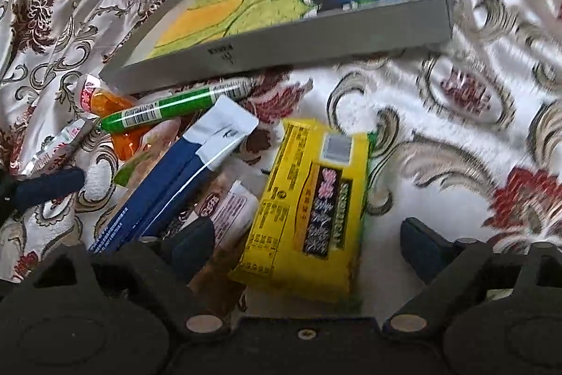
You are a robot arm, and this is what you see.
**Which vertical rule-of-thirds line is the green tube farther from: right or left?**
Right

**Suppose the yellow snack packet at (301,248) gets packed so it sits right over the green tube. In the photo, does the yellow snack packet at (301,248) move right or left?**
Left

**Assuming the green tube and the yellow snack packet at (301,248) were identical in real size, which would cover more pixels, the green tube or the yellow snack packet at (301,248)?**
The yellow snack packet

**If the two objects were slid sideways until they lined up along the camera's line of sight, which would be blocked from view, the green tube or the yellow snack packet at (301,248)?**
The green tube

